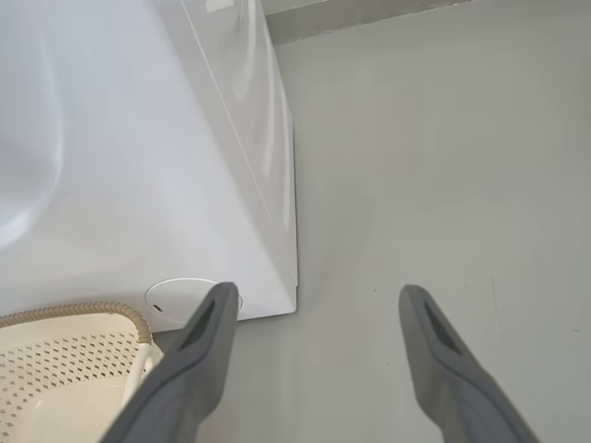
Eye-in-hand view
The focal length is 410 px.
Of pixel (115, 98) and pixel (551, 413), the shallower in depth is pixel (115, 98).
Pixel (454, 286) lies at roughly 0.457 m from the camera.
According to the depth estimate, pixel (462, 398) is 0.068 m from the camera.
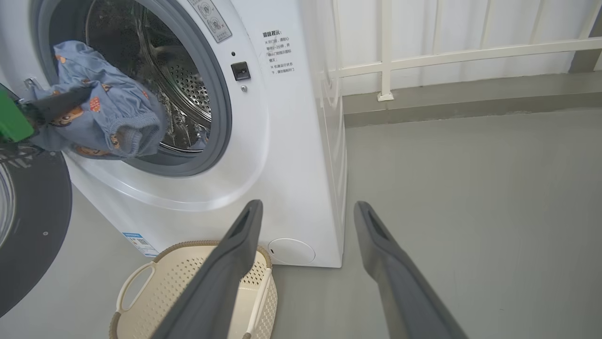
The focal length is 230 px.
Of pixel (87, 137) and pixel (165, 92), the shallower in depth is pixel (87, 137).
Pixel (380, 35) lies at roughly 0.956 m from the camera.
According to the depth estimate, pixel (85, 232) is 0.827 m from the camera.
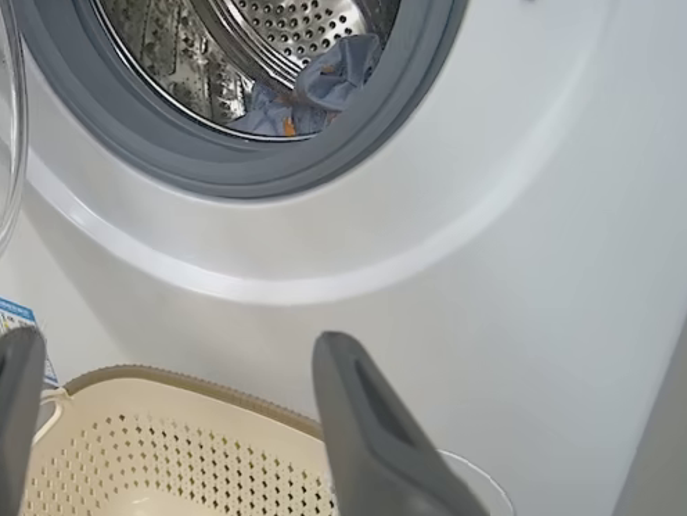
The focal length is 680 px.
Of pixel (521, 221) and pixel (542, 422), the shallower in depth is pixel (521, 221).
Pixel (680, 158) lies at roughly 0.347 m from the camera.
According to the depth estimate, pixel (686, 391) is 0.723 m from the camera.
